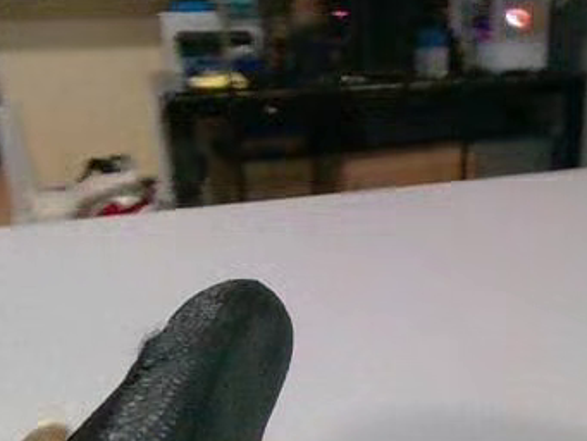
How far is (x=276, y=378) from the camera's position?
0.095 metres

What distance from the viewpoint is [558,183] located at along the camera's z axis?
0.833 meters

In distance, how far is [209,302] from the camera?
94mm

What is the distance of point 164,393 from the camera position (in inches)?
2.85

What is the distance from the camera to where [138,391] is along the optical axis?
2.95 inches
